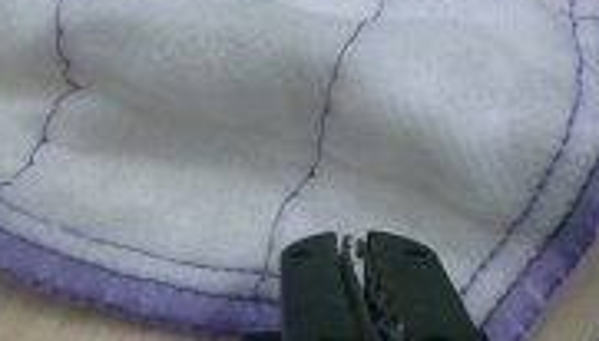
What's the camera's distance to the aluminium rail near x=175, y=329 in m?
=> not in the image
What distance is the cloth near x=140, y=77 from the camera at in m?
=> around 0.124 metres
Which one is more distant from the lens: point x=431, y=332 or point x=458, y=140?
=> point x=458, y=140
